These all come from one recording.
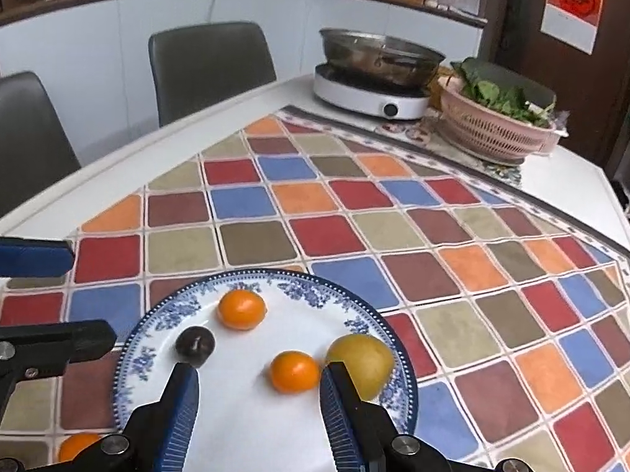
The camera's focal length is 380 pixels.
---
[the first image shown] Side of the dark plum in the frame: left.
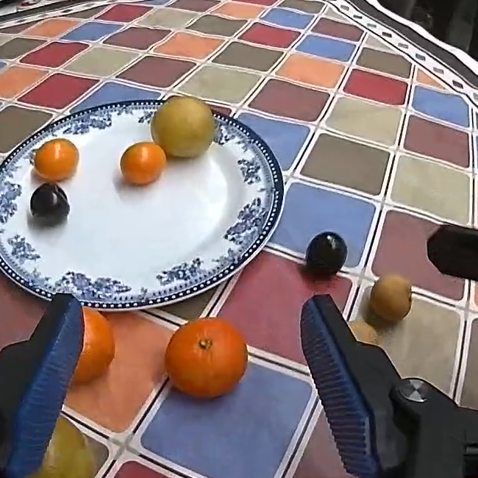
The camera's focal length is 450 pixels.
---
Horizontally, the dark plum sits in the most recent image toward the left.
